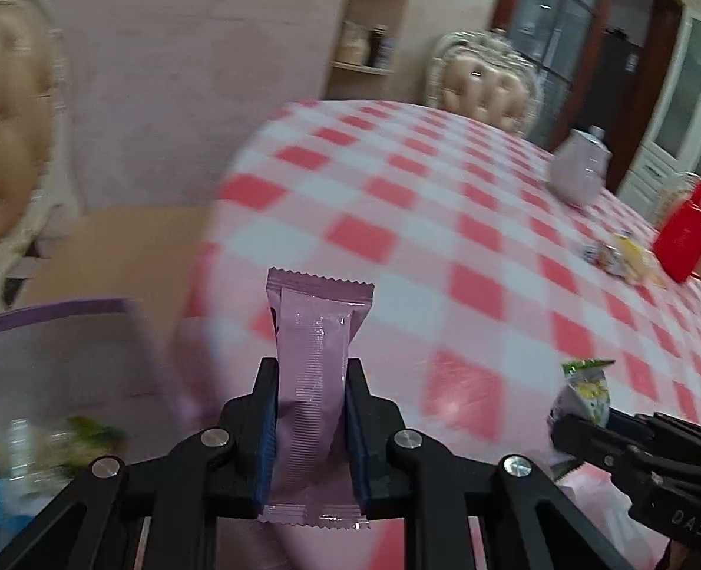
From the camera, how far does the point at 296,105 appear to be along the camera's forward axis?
1.798 feet

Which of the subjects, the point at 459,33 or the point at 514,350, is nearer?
the point at 514,350

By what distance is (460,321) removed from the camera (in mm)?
263

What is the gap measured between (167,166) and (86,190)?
1.002 ft

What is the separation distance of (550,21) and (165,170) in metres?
1.956

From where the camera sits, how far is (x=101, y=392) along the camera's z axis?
0.769ft

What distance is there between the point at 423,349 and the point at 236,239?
15.6 cm

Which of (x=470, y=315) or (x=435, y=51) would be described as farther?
(x=435, y=51)

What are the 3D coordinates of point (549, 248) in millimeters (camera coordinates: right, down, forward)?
(260, -45, 421)

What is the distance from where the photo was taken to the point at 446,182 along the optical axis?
18.59 inches

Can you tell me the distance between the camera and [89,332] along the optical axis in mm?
204

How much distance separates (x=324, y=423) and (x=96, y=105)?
113.0 centimetres

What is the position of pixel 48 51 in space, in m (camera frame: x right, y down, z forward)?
(-0.515, -0.414, 0.365)

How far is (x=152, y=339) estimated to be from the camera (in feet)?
0.625

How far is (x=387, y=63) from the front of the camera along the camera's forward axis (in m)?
1.110

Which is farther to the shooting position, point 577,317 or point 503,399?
point 577,317

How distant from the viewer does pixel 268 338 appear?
0.667 feet

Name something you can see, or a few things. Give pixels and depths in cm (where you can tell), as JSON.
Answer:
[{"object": "white teapot", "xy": [579, 169], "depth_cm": 55.8}, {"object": "red jug", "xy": [685, 234]}, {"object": "pink snack bar", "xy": [314, 375], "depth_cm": 11.0}, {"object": "wall shelf", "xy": [373, 27], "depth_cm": 100.6}]
